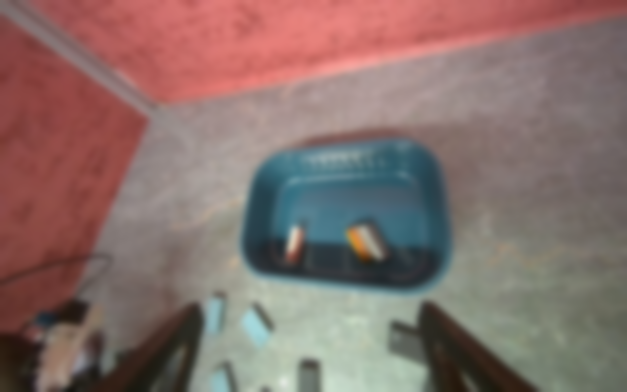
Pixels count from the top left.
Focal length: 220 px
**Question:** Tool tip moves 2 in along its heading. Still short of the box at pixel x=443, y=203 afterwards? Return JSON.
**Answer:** {"value": true}

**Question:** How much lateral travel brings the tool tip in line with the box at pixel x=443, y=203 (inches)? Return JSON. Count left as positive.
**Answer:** {"left_in": -5.3}

